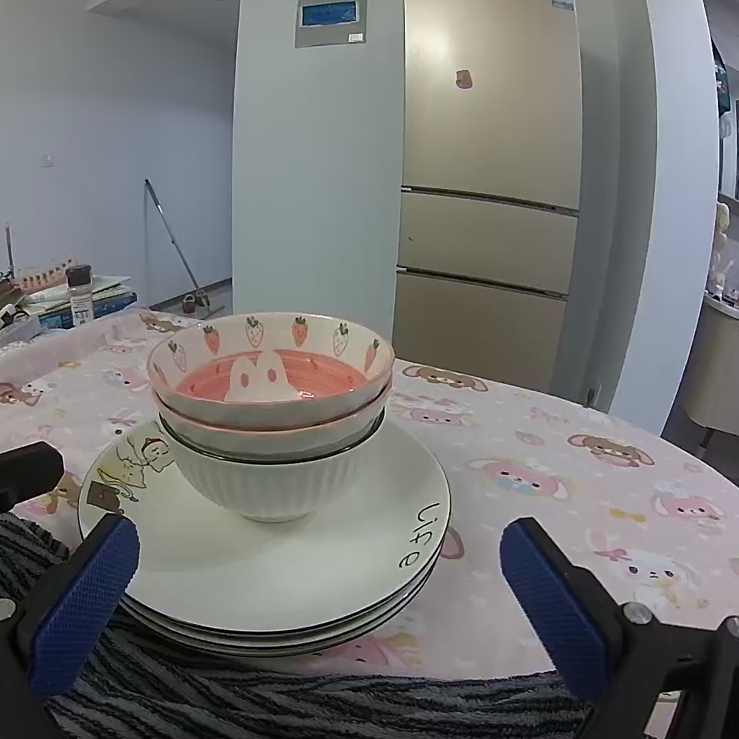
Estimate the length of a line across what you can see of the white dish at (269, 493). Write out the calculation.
Real span ~ 8.4 cm
Opposite edges: (181, 472), (357, 477)
Span in the image = sqrt((357 - 181)**2 + (477 - 472)**2) = 176 px
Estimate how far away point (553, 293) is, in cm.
108.2
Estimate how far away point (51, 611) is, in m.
0.07
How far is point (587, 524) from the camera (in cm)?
26.1
